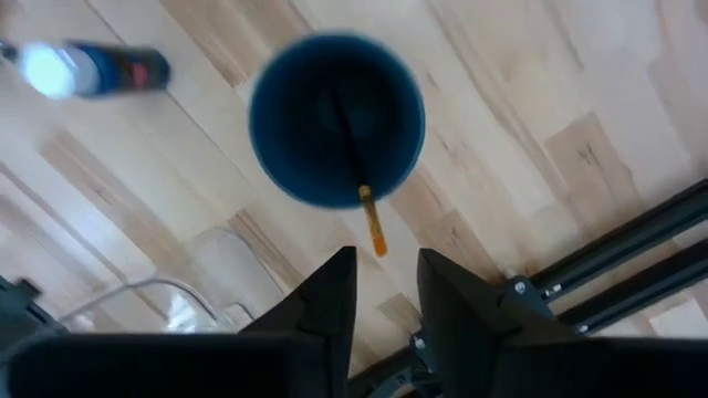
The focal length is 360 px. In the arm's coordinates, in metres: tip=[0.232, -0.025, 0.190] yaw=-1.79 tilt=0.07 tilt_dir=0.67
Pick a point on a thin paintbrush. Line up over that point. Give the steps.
Thin paintbrush: at (363, 189)
Spot straight below the gripper: (382, 186)
Offset right in the picture ≈ -0.010 m
Offset up in the picture ≈ 0.000 m
Picture right, in the arm's axes = (cos(yaw), sin(yaw)) = (cos(-1.79), sin(-1.79)) = (-0.217, -0.976)
Picture up, in the arm's axes = (-sin(yaw), cos(yaw)) = (0.976, -0.217)
Move = offset right × picture right + offset up × picture up = -0.010 × (-0.217, -0.976) + 0.000 × (0.976, -0.217) = (0.002, 0.010) m
Goal = tip + move = (0.232, -0.025) + (0.002, 0.010) = (0.234, -0.015) m
Distance to move = √(0.002² + 0.010²) = 0.010 m
Already lined up (within 0.02 m)? 0.010 < 0.02, so yes
